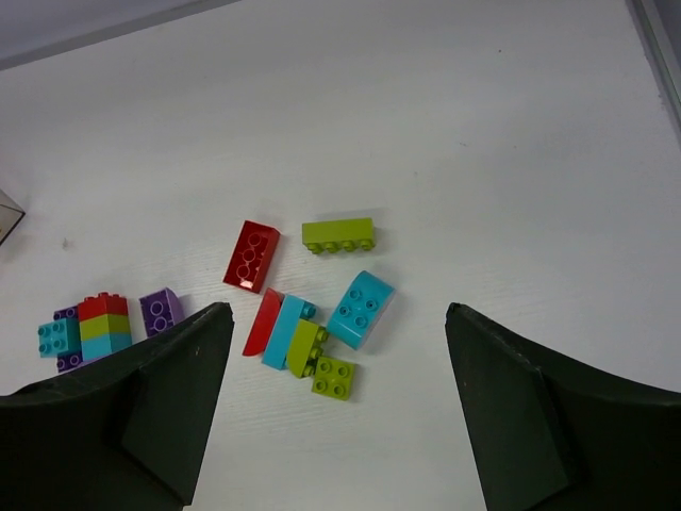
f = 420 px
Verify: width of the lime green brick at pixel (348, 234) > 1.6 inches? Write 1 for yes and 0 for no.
0
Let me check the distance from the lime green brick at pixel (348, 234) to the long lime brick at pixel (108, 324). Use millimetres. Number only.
244
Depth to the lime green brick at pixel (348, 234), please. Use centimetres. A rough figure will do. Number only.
37
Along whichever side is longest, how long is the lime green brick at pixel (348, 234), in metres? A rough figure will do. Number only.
0.06
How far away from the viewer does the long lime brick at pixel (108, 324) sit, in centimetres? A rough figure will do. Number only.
40
